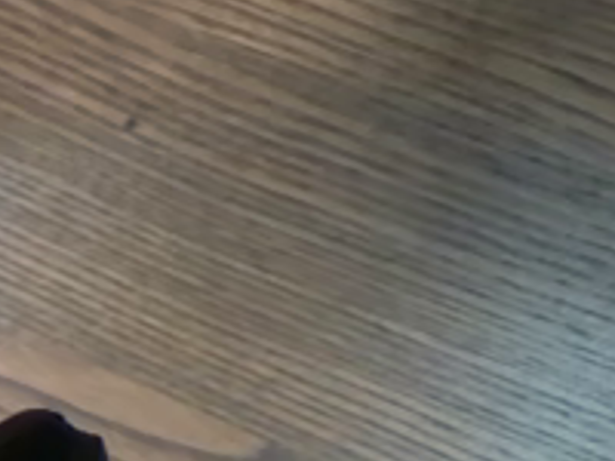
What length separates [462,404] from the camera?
215mm

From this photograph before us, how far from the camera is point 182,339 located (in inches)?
9.76

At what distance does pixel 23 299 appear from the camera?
26.9cm

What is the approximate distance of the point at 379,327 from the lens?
21.9cm

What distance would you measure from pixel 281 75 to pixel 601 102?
0.219 ft

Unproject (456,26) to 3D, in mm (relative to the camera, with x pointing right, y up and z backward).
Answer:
(27, 38, -184)

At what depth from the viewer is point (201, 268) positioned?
23.7cm

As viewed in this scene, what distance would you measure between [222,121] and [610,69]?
0.09 m

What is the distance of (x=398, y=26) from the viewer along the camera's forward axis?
0.625ft

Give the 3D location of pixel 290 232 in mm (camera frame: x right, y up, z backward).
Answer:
(-3, 0, -221)

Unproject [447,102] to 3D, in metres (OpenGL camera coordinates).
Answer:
(0.027, 0.024, -0.191)

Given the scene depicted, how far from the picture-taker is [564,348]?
19.8 centimetres

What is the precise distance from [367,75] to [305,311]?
0.188ft

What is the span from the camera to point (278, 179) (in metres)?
0.22

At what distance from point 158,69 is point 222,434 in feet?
0.29

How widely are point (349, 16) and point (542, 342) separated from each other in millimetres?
75

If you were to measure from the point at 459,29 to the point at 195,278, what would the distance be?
0.09 metres

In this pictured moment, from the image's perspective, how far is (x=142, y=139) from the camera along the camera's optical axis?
0.23 metres
